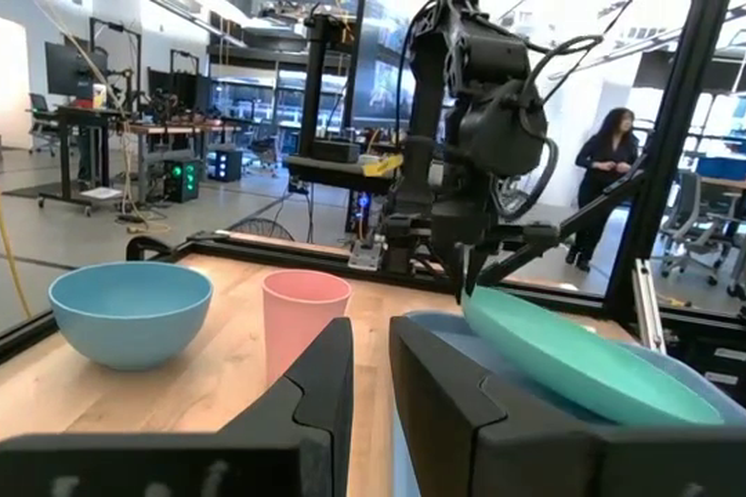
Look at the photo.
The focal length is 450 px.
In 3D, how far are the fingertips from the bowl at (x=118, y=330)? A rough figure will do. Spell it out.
three hundred forty-three millimetres
